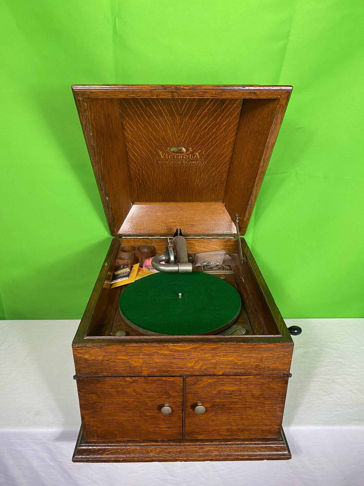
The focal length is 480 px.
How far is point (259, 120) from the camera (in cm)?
109.8
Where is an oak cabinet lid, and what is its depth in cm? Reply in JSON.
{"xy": [178, 153], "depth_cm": 122.3}
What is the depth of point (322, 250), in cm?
144.8
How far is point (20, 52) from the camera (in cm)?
118.7
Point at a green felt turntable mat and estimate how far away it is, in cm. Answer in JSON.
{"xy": [184, 310], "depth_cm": 108.0}
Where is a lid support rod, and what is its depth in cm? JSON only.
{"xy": [238, 235], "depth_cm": 129.9}
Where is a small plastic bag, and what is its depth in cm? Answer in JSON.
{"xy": [209, 258], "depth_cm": 132.6}
